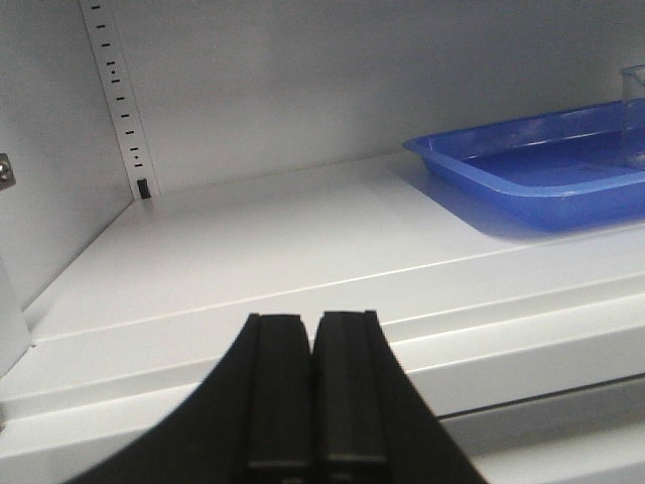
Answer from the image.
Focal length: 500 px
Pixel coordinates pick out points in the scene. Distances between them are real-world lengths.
measured distance the point at (231, 399) to the point at (171, 146): 556 mm
estimated depth of the point at (171, 146): 600 mm
the point at (465, 76) depth: 620 mm
the point at (486, 362) range from camera: 216 mm
camera distance difference the point at (169, 93) vs the point at (231, 399): 504 mm
